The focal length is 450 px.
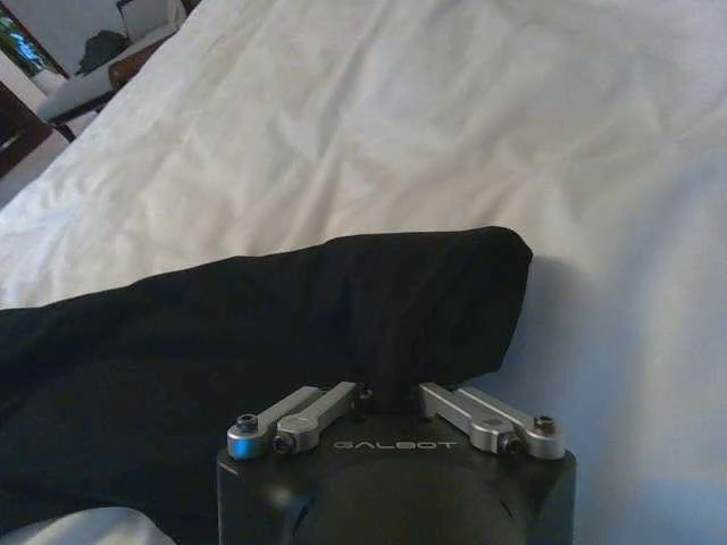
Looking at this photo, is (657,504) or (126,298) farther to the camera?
(126,298)

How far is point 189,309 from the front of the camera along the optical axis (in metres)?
0.319

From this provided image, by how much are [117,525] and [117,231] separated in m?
0.364

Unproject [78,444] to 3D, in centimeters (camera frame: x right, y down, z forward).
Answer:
(-18.0, 10.8, 28.4)

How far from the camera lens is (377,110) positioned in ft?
1.416

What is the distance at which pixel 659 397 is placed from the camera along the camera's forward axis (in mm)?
173

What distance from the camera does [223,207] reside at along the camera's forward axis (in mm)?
457

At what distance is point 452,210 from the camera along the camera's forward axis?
0.953 feet

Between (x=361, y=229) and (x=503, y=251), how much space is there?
0.427 ft

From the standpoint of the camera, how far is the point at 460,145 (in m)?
0.336

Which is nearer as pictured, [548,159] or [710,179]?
[710,179]

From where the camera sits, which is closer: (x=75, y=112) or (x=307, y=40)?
(x=307, y=40)

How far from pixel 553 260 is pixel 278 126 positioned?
37.1 cm

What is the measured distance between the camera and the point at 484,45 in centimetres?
41.1

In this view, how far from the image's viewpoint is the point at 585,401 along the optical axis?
0.606 feet

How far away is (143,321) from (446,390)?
24.7 centimetres

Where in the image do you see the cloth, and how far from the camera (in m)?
[284, 330], 0.278 m

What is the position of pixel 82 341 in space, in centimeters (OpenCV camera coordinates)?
(-21.5, 5.1, 34.3)
